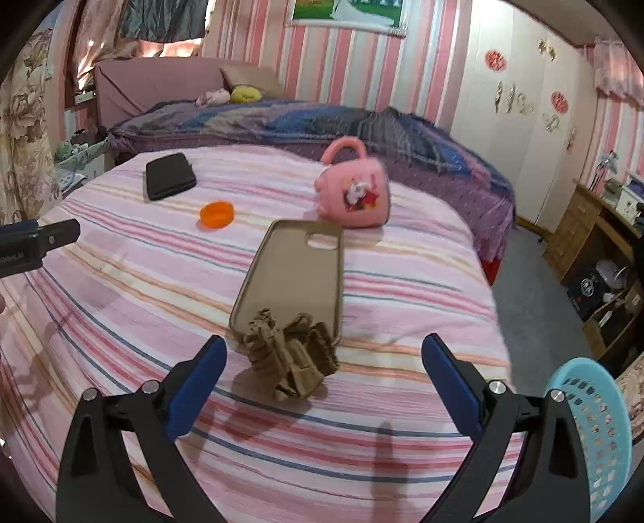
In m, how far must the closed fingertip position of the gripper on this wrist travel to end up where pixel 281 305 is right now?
0.058

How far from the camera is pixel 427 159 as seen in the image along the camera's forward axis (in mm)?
726

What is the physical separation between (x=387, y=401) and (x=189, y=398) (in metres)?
0.112

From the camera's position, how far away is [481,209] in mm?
715

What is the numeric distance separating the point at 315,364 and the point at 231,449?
69 millimetres

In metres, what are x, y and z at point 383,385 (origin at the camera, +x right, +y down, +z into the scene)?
(0.038, 0.076, 0.139)

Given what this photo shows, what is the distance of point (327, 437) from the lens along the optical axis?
0.111 m

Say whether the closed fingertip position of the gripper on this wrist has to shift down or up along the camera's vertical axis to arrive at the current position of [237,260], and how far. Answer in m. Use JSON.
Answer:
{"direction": "up", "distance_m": 0.039}

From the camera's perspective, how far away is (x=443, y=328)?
0.172 meters

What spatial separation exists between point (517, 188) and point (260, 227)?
248.9cm

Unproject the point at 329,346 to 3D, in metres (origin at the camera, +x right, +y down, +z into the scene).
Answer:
(0.004, 0.046, 0.132)

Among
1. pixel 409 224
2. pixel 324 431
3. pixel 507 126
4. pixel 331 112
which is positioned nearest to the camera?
pixel 324 431

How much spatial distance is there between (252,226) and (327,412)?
201mm

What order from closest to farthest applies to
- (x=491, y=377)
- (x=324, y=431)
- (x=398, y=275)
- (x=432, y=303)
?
(x=324, y=431) < (x=491, y=377) < (x=432, y=303) < (x=398, y=275)

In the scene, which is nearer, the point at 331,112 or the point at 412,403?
the point at 412,403

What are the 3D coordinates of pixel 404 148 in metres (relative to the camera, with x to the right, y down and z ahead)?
(0.278, -0.393, 0.750)

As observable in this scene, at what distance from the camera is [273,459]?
97mm

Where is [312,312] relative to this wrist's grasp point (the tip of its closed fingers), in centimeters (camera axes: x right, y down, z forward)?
(-0.8, -0.1, 4.7)

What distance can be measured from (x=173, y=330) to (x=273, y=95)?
2.734 metres

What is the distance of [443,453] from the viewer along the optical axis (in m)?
0.101

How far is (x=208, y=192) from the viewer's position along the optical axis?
30.9 centimetres

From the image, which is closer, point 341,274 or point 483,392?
point 483,392

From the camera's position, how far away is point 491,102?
1.382 metres

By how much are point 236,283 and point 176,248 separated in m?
0.084

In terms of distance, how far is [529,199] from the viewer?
172.0 centimetres

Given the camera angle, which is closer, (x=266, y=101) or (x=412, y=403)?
(x=412, y=403)

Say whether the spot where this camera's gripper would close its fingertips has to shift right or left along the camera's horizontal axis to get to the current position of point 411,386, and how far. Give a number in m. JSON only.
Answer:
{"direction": "right", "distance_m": 0.056}
